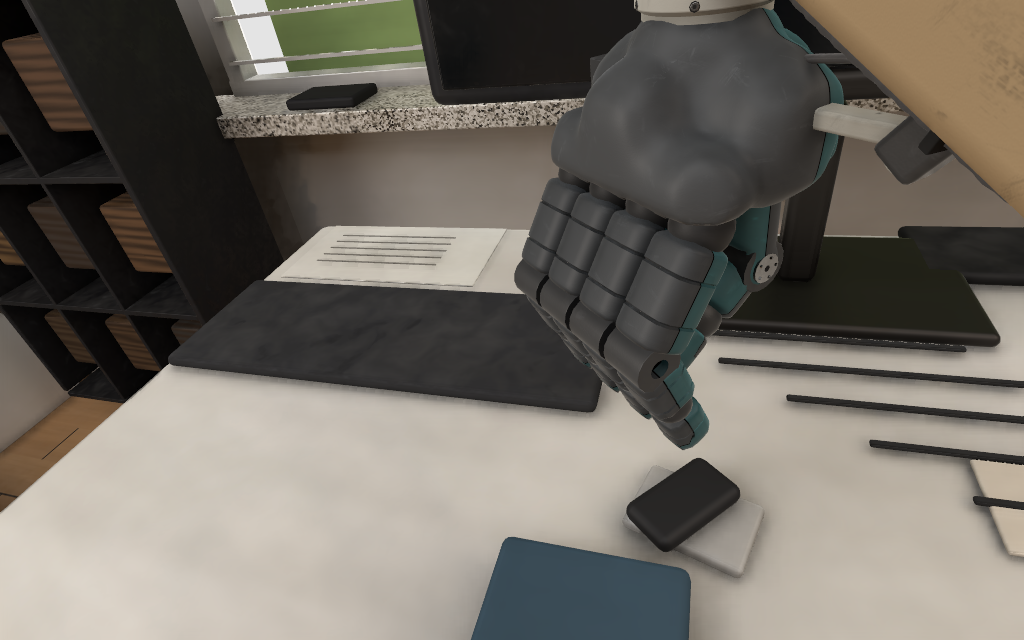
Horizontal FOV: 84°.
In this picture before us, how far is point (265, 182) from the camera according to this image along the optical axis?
1.764 m

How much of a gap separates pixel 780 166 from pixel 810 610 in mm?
353

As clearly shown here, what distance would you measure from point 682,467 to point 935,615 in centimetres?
19.5

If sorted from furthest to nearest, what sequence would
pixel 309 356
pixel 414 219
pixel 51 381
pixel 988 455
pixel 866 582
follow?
pixel 51 381 → pixel 414 219 → pixel 309 356 → pixel 988 455 → pixel 866 582

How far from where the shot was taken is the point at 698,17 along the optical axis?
0.223m

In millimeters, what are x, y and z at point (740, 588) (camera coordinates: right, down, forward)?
(174, 205, 435)

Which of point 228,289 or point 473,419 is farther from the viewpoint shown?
point 228,289

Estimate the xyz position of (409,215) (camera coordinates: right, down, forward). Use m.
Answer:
(-0.304, -0.310, 1.686)

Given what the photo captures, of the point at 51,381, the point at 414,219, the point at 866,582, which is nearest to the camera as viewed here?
the point at 866,582

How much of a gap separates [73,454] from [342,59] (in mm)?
1240

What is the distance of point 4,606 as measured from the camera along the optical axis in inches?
19.86

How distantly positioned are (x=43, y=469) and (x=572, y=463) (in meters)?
1.906

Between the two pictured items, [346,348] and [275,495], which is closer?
[275,495]

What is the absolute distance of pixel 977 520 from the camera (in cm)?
45.4

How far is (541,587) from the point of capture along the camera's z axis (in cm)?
40.1

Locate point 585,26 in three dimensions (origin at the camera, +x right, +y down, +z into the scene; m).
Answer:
(0.078, -0.312, 0.605)

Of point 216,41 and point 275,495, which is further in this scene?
point 216,41

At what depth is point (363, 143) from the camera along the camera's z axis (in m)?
1.584

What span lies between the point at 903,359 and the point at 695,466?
29.4 centimetres

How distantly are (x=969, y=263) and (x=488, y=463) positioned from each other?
0.637 metres

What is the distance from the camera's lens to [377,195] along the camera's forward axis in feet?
5.496

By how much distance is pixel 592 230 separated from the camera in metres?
0.276

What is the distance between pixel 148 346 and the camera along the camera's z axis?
4.908 feet
